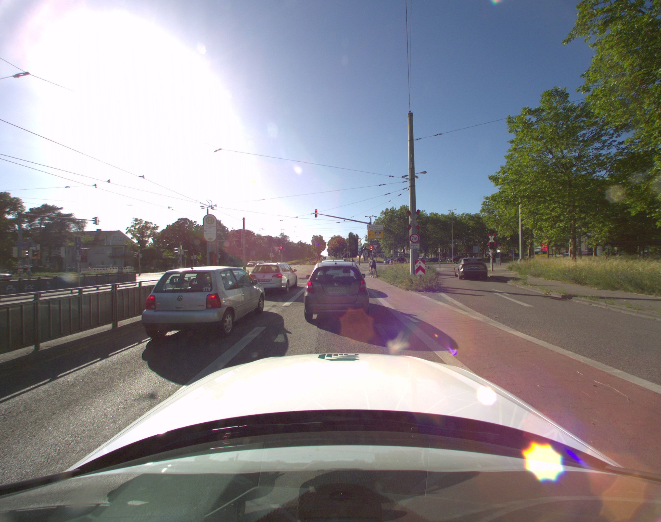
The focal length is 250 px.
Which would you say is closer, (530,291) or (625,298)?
(625,298)

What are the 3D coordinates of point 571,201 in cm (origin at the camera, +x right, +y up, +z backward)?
(1728, 417, -1805)

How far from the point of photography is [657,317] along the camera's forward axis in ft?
20.6

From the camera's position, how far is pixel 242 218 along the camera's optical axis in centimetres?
1434

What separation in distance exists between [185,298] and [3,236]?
88830mm

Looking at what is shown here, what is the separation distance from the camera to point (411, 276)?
14.5 meters

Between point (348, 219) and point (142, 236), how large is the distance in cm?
6044

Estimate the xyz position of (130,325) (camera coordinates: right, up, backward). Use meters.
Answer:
(-4.74, -1.51, -5.73)

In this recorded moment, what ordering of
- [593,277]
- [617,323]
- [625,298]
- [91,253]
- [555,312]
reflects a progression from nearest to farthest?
[617,323] → [555,312] → [625,298] → [593,277] → [91,253]

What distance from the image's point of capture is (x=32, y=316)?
412 cm

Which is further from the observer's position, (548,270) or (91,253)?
(91,253)

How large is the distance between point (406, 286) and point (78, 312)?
38.6ft

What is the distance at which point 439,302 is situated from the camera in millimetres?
8831

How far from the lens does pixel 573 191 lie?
18546mm

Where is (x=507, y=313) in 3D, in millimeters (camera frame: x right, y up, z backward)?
(4829, -1497, -6934)

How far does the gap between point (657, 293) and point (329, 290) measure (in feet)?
37.9

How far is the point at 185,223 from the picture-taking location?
6573 centimetres

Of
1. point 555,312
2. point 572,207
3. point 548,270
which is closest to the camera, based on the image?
point 555,312

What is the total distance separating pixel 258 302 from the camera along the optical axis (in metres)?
7.19

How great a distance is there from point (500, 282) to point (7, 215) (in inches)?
3779

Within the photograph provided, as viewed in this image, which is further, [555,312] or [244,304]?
[555,312]

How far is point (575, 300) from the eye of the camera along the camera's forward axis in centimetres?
917

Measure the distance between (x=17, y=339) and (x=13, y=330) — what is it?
14 centimetres
